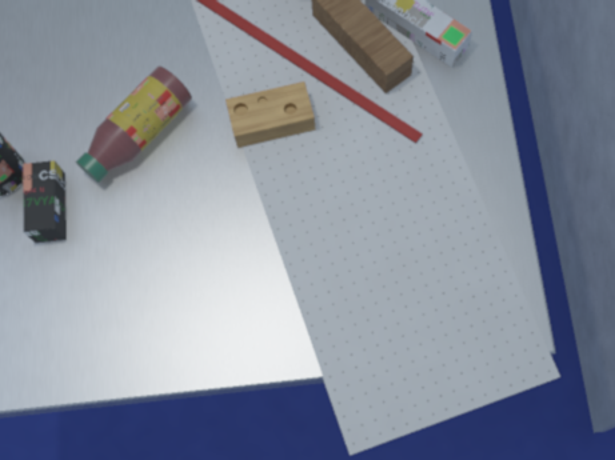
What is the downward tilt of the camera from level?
about 70 deg

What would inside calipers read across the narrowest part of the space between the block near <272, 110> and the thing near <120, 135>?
about 3.5 centimeters

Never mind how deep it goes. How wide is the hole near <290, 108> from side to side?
about 1.3 centimeters

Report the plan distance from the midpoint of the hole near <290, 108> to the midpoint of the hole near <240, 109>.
about 5.0 centimeters

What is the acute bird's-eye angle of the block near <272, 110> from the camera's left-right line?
about 13 deg

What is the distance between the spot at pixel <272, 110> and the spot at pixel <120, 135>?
about 15.0 centimeters

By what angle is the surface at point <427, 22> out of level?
about 1 deg

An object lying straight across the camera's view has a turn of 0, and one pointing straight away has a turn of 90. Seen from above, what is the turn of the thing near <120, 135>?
about 50 deg

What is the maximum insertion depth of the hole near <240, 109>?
about 0.8 centimeters

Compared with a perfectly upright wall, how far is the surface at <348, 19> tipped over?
about 90 deg

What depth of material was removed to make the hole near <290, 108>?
about 0.9 centimeters

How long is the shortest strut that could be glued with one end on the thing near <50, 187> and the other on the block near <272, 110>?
about 17.4 centimeters

